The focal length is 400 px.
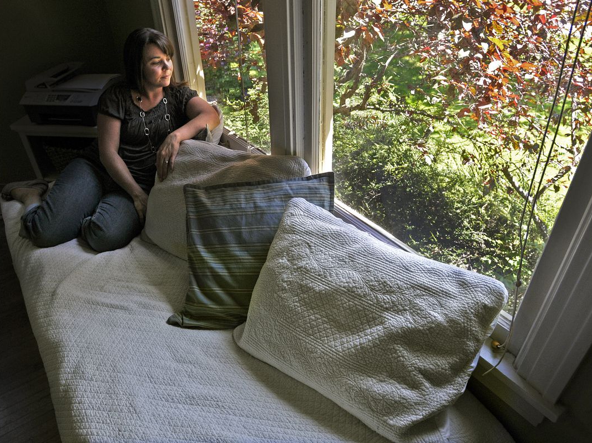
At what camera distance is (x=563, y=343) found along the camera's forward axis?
2.66 ft

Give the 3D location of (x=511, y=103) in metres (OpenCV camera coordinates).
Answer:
(0.47, -0.26, 0.88)

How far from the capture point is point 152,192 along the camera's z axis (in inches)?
59.8

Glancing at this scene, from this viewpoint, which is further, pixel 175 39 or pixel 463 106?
pixel 175 39

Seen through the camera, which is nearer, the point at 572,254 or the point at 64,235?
the point at 572,254

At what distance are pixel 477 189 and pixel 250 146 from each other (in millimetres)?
1082

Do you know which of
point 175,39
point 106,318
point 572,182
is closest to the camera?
point 572,182

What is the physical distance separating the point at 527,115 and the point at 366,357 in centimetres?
63

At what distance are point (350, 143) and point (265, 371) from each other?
2.52 feet

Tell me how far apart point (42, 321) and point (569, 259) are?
1334mm

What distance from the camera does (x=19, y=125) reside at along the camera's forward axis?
2.15 m

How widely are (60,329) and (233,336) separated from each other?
0.48 metres

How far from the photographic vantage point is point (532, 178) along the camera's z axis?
2.88 ft

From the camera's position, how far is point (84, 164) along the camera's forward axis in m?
1.77

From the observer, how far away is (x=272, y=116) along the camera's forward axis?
146 centimetres

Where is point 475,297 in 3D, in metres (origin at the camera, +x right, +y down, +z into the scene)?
(0.38, 0.16, 0.85)

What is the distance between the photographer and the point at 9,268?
2.07 metres

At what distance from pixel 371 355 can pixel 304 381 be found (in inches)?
7.5

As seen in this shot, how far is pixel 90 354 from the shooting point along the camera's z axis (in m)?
1.05

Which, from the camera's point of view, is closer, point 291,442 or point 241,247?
point 291,442

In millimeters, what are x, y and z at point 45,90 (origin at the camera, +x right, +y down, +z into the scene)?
(-1264, -662, 2052)

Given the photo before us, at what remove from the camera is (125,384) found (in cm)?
97

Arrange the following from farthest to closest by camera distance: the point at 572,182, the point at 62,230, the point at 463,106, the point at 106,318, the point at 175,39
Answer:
the point at 175,39
the point at 62,230
the point at 106,318
the point at 463,106
the point at 572,182
